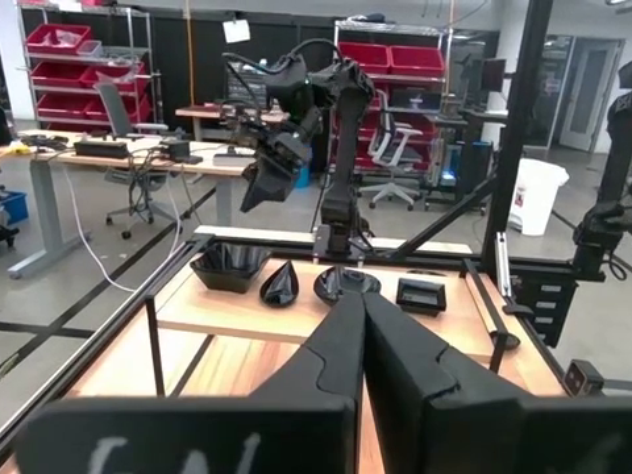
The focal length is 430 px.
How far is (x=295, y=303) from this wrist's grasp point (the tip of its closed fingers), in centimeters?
44.2

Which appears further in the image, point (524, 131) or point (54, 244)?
point (54, 244)

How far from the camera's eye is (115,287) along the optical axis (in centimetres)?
243.8

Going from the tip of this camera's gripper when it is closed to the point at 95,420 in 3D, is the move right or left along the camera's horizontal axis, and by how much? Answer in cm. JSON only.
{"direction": "left", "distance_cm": 3.1}

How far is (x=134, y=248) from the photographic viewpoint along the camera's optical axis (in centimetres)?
291.1

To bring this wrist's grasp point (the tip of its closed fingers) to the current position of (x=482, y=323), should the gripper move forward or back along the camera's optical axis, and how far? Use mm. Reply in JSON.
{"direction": "forward", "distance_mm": 423}

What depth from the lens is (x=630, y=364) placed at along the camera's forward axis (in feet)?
6.615

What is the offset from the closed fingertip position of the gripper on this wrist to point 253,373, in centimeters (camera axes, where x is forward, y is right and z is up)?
(53.3, -10.7, -18.5)

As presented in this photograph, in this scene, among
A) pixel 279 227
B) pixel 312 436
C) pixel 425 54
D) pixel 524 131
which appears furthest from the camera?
pixel 425 54

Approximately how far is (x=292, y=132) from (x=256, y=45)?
350.1 cm

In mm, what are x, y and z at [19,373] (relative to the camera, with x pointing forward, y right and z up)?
(1769, -1228, -564)

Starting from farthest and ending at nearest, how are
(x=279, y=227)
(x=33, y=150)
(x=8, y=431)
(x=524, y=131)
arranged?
(x=279, y=227), (x=33, y=150), (x=524, y=131), (x=8, y=431)

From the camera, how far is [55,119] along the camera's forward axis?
147.16 inches

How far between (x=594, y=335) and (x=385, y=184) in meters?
2.323

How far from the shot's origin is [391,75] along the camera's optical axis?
3672 mm

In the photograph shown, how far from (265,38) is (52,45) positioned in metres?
1.808

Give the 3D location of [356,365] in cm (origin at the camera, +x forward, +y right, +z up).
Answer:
(6.8, 0.6, -2.1)

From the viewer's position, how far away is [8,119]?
2432 mm

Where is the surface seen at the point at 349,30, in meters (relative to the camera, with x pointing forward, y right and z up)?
(3.713, 0.293, 1.796)

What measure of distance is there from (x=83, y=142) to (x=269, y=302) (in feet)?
7.036

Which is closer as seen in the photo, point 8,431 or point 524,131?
point 8,431

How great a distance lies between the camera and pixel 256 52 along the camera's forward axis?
3.788 meters

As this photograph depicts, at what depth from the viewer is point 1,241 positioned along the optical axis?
2.914m

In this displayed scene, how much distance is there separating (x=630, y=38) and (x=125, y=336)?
588.3 cm

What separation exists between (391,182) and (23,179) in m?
3.176

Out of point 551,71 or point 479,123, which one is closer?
point 479,123

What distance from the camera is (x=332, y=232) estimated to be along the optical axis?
1003 millimetres
